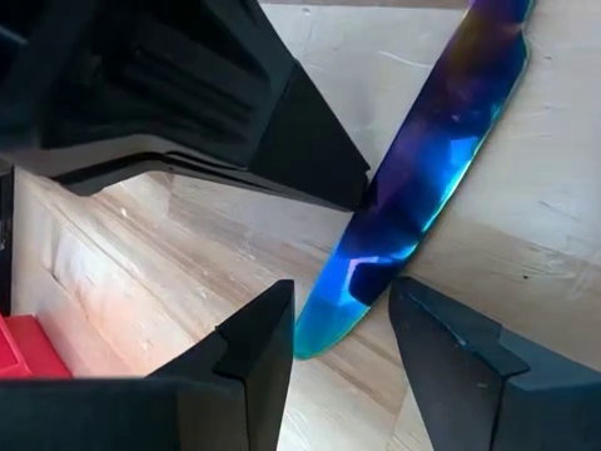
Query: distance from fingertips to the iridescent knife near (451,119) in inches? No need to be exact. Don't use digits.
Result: Two inches.
